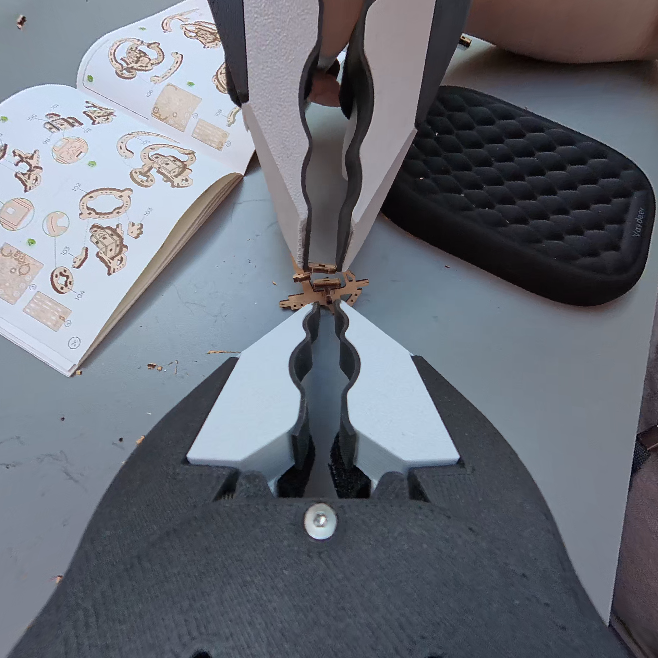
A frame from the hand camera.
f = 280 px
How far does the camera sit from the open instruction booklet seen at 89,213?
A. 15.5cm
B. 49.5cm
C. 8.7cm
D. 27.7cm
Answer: A
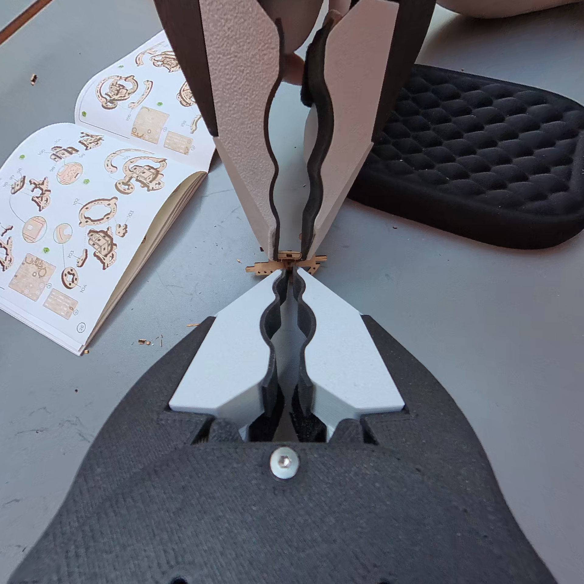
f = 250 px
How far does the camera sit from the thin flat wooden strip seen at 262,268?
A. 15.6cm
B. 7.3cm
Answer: A
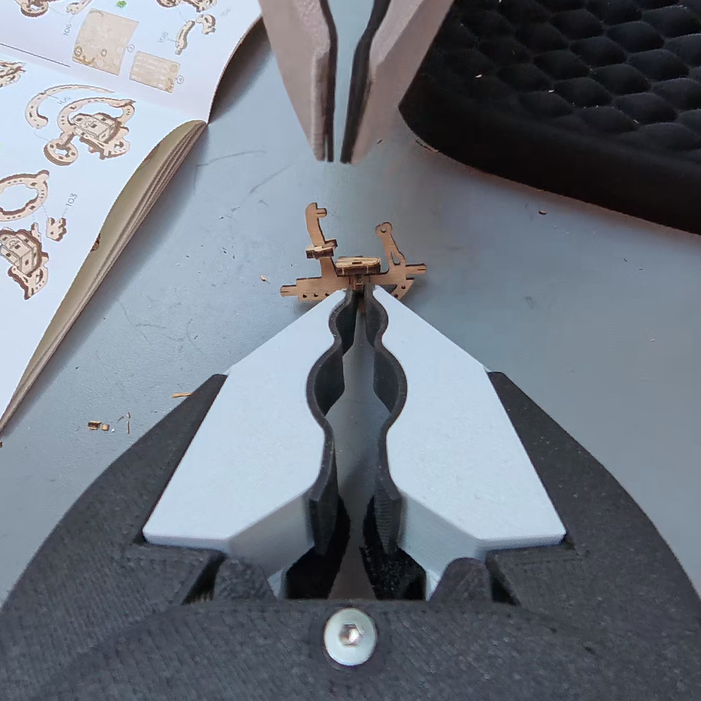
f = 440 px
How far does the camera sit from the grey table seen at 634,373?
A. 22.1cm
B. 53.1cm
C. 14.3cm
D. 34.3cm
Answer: C
